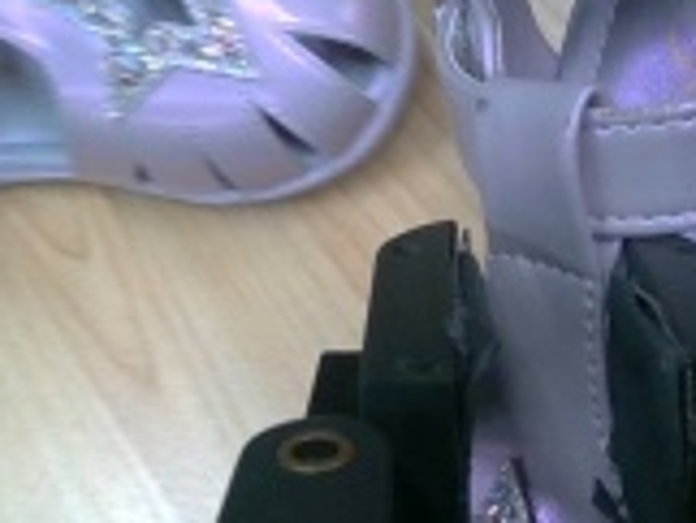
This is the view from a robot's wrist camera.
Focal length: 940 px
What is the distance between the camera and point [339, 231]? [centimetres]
22.3 centimetres.
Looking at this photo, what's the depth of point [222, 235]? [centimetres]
23.5 centimetres.
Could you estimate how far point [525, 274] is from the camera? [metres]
0.091 metres.
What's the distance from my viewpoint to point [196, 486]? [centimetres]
22.4 centimetres.
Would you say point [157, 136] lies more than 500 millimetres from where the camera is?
No.
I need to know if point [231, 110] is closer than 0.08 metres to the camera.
No.
